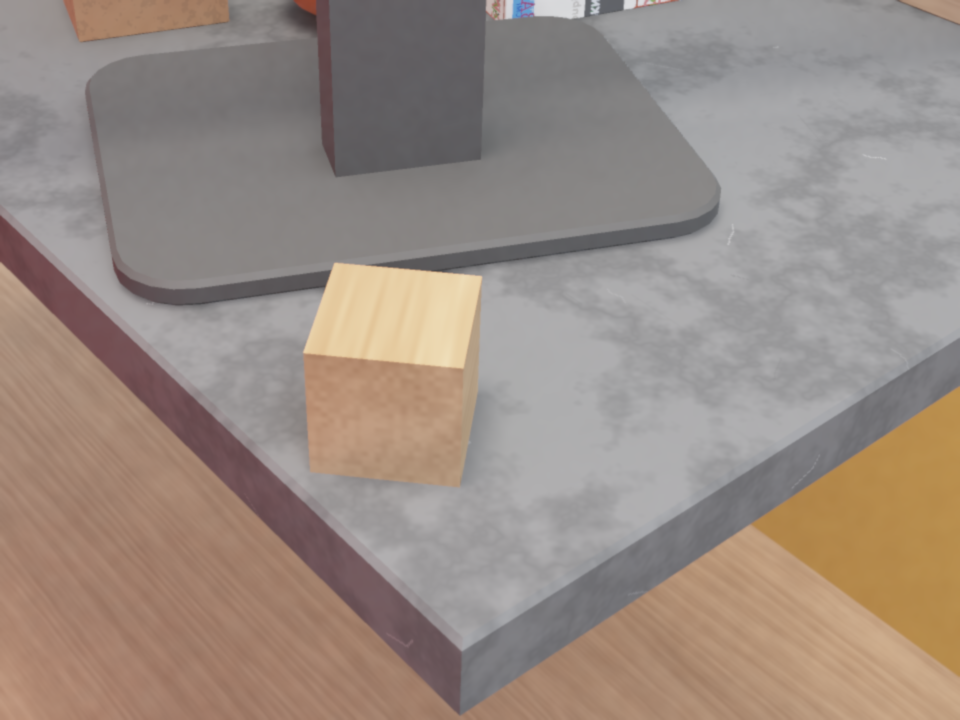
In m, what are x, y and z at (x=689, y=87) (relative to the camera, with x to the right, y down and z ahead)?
(0.088, -0.115, 0.614)

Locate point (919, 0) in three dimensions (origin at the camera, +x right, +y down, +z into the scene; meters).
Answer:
(0.204, -0.167, 0.679)

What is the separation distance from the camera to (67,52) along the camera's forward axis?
2.043 ft

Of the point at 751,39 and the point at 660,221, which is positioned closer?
the point at 660,221

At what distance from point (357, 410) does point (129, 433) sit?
1.316 meters

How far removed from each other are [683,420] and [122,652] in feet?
3.562

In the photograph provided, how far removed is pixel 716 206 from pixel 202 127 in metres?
0.196

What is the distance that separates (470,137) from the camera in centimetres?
53.5

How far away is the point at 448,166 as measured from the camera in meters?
0.538

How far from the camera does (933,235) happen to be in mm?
529

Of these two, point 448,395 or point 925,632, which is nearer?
point 448,395

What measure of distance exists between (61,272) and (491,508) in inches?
7.28

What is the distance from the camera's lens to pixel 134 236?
49.6 cm

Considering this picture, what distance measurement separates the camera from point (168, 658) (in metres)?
1.410

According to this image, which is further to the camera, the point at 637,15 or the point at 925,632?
the point at 925,632

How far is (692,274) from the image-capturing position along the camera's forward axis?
1.657ft

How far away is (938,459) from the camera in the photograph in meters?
1.332
